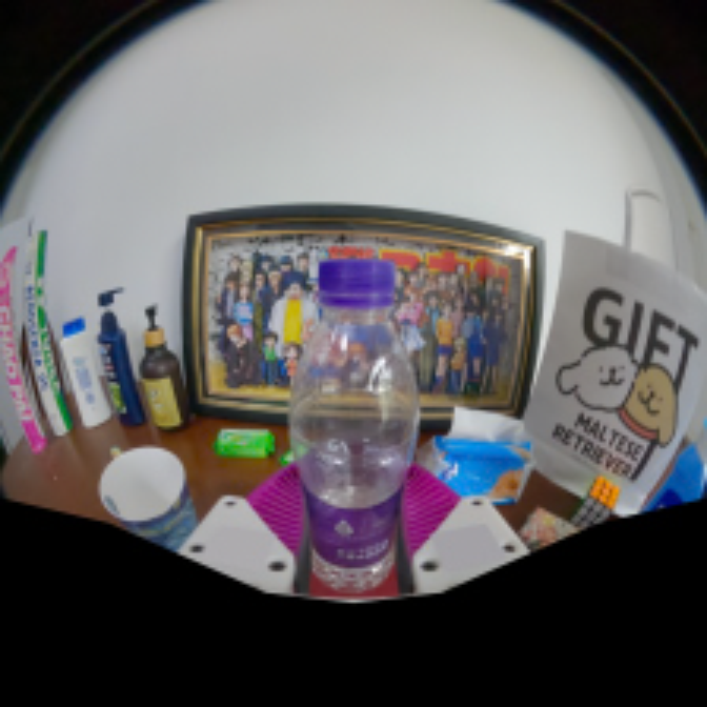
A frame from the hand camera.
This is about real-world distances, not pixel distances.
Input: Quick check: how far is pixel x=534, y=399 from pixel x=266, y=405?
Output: 41.1 cm
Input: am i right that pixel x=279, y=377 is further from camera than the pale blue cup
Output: Yes
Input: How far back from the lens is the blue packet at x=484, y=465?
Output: 28.5 cm
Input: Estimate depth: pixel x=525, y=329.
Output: 40.6 cm
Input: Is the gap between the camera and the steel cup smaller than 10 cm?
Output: I can't find the steel cup in this picture.
